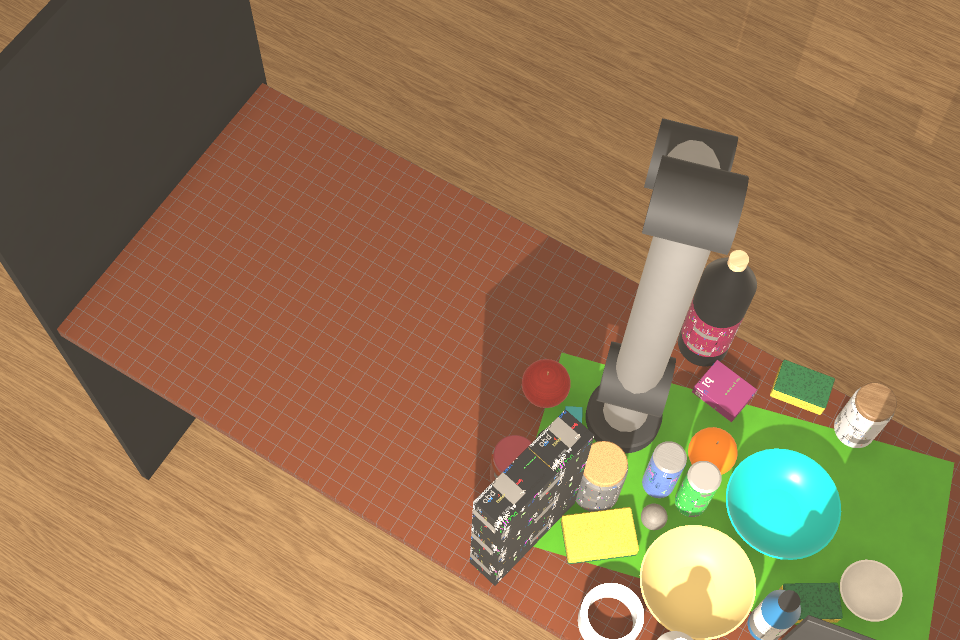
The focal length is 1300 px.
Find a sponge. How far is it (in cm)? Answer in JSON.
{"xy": [817, 600], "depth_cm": 203.3}
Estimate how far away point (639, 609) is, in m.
2.00
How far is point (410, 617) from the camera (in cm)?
283.1
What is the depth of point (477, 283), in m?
2.30
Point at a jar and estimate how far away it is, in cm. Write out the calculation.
Location: (602, 477)
Edges: (584, 472), (623, 483)
Apparent size = sqrt((623 - 584)^2 + (483 - 472)^2) = 41 px
Actual size ≈ 6.1 cm
Depth = focal length * actual size / apparent size = 1300 * 6.1 / 41 = 193.4 cm
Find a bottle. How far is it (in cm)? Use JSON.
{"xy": [774, 615], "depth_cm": 192.3}
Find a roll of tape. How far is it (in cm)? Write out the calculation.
Location: (611, 593)
Edges: (579, 611), (643, 611)
Apparent size = 643 - 579 = 64 px
Actual size ≈ 9.9 cm
Depth = focal length * actual size / apparent size = 1300 * 9.9 / 64 = 201.1 cm
